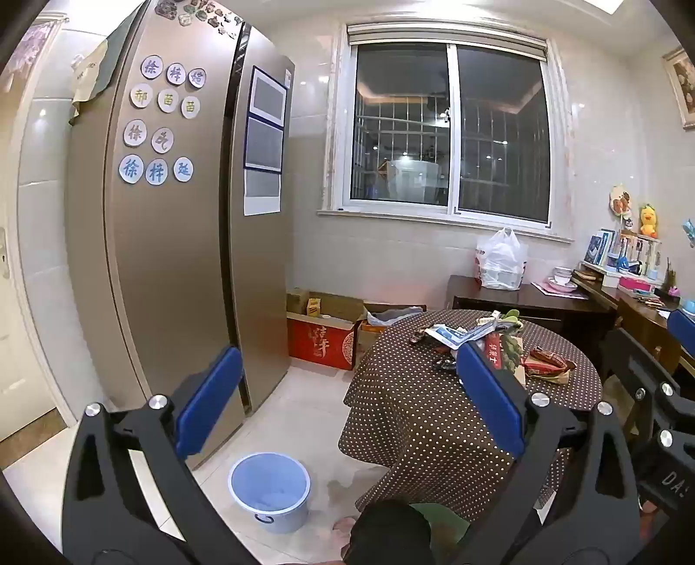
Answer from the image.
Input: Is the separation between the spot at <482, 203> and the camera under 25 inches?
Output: no
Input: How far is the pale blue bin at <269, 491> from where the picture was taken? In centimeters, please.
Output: 66.8 centimeters
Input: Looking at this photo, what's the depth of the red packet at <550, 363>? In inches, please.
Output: 16.4 inches
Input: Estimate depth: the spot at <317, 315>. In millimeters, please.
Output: 1602 millimeters
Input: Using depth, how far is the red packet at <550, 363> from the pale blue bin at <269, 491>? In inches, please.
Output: 37.2 inches
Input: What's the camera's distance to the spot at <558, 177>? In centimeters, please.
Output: 119.6 centimeters
